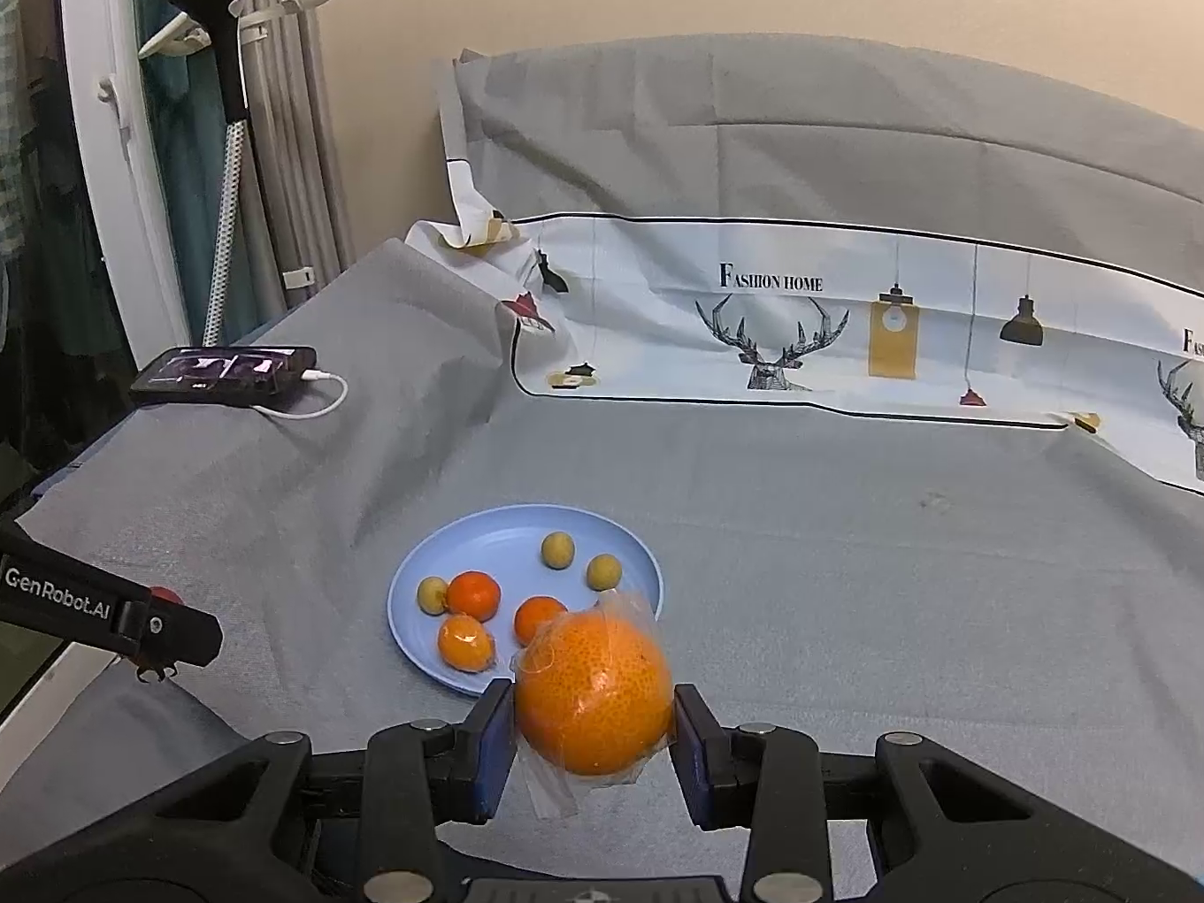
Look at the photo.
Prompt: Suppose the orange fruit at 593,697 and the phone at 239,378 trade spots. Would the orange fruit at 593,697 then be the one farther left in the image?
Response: yes

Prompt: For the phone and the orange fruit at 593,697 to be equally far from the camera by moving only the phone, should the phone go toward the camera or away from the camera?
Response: toward the camera

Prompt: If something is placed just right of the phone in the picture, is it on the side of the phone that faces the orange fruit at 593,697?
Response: yes

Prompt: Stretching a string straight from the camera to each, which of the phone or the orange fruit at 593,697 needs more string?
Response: the phone

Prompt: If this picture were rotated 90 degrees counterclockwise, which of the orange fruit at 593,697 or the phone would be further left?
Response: the phone

